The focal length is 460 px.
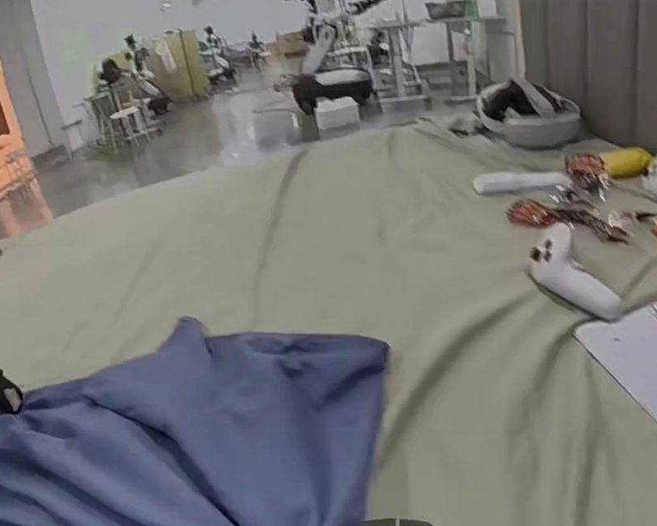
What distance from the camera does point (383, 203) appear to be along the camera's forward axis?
2.327 feet

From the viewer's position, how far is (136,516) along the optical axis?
11.06 inches

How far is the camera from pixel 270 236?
0.68 metres

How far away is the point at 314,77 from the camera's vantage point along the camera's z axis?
4.06m

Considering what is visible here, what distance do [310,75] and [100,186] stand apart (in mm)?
2145

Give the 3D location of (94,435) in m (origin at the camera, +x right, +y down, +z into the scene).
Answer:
(-0.214, 0.144, 0.367)

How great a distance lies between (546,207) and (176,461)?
0.55 metres

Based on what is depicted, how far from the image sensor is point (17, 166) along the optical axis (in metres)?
6.13

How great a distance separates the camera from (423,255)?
1.784 feet

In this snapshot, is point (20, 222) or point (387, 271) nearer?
point (387, 271)

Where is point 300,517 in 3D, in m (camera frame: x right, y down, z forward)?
(-0.022, 0.160, 0.267)

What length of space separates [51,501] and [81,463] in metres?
0.04

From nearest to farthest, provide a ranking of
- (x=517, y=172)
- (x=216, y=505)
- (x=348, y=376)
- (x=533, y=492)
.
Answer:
(x=533, y=492)
(x=216, y=505)
(x=348, y=376)
(x=517, y=172)

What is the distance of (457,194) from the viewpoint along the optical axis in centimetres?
68.7

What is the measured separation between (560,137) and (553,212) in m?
0.32

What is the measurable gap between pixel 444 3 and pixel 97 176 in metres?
3.63

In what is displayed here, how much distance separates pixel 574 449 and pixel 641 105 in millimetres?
666

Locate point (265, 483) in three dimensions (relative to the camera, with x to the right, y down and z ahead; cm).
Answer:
(-4.7, 14.9, 29.4)

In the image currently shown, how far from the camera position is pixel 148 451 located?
333mm

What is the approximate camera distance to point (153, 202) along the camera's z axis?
101.7 cm

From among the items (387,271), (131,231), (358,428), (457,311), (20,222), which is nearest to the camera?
(358,428)

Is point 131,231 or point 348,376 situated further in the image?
point 131,231

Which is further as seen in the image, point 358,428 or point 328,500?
point 358,428
